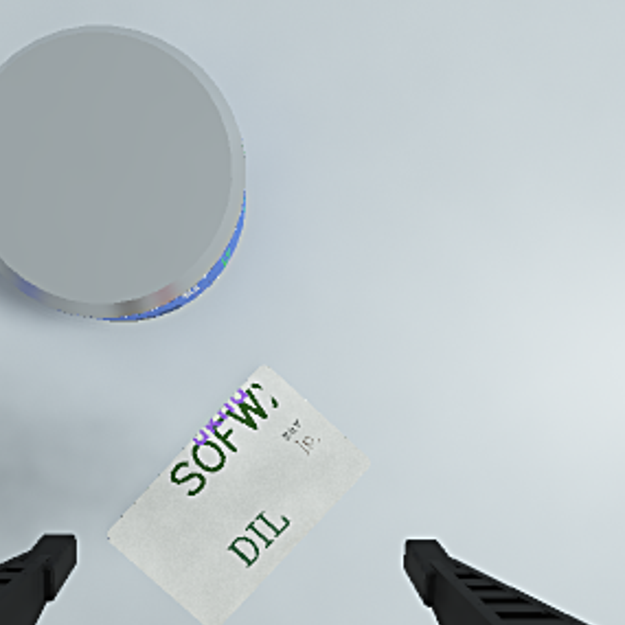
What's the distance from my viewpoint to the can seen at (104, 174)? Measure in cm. 16 cm.
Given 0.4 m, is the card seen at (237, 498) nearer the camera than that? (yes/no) Yes.
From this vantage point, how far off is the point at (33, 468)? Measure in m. 0.19 m.
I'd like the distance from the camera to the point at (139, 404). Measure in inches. 8 in.
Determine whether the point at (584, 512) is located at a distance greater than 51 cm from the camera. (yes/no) No.
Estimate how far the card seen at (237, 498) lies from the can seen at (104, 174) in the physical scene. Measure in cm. 12 cm.
